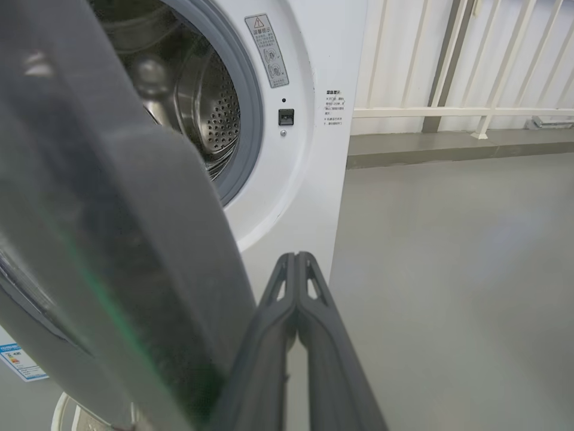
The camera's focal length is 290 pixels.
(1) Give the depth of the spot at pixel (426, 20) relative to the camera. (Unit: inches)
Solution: 45.6 in
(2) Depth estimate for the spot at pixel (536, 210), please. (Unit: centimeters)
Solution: 102.2 cm
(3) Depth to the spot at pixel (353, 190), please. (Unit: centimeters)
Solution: 112.1 cm
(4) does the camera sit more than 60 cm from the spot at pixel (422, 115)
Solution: yes
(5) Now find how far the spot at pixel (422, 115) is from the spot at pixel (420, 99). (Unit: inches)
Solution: 3.1 in
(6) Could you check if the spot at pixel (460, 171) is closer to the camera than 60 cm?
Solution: no
